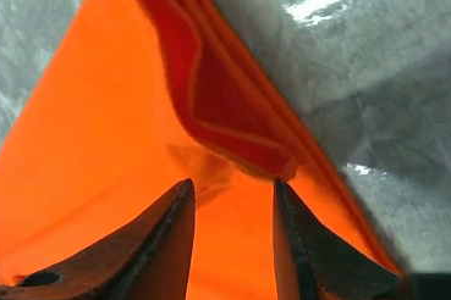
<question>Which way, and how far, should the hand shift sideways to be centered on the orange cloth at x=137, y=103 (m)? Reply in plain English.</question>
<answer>Best guess: 0.040m to the left.</answer>
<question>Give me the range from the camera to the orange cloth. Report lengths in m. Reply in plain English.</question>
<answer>Around 0.194m.</answer>
